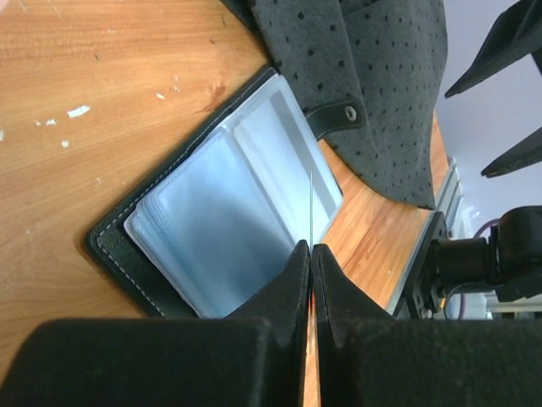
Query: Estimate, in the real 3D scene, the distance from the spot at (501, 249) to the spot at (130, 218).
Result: 37.6 cm
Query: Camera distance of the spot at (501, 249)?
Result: 39.0 cm
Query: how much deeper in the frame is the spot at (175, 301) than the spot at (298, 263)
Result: 3.7 cm
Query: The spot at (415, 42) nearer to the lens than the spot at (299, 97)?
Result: No
